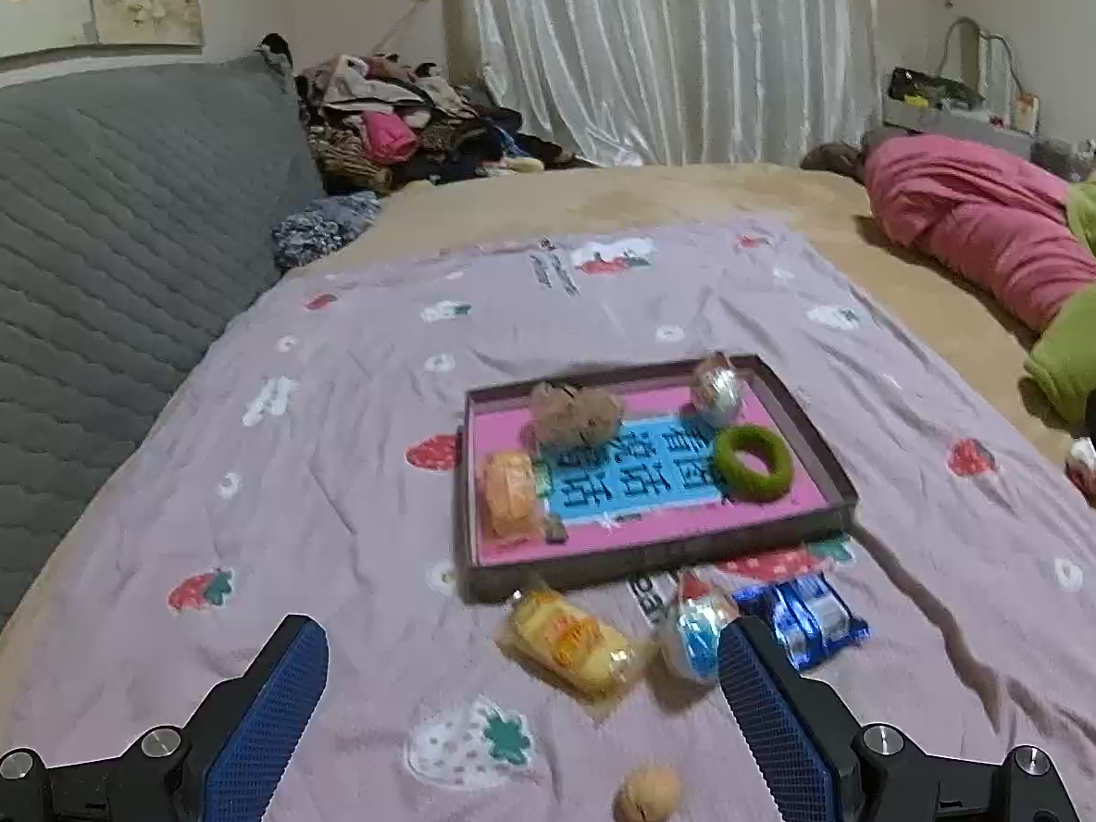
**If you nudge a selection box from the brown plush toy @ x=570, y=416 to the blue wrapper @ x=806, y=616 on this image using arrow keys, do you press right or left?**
right

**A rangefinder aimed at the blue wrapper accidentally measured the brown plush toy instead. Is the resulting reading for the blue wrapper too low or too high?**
too high

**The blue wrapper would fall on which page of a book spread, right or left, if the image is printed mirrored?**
left

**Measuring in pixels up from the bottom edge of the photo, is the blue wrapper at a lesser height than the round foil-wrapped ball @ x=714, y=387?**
yes

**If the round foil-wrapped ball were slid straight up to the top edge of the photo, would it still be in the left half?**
no

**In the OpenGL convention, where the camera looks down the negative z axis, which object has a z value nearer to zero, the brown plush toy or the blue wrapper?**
the blue wrapper

